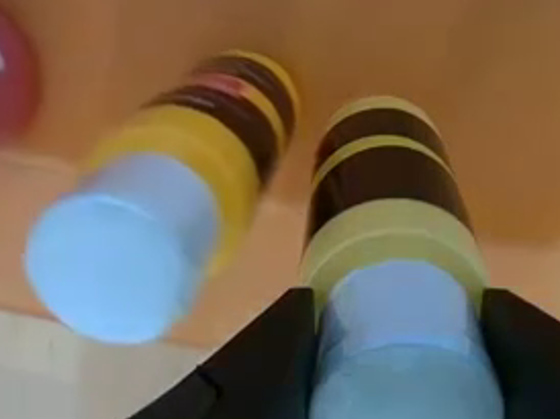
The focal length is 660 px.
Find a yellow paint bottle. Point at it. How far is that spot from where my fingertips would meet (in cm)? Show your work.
Where the fingertips would meet: pixel (394, 318), depth ≈ 11.0 cm
Yellow paint bottle: pixel (137, 236), depth ≈ 10.1 cm
Ahead = object depth − fingertip depth = 10.1 − 11.0 = -0.9 cm
Right of the fingertips ≈ -4.0 cm
Down from the fingertips ≈ -1.4 cm
Total distance = √(ahead² + right² + down²) = √((-0.9)² + (-4.0)² + (-1.4)²) = 4.3 cm
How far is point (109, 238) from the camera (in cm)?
10.0
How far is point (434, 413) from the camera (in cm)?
8.7
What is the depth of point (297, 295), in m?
0.101
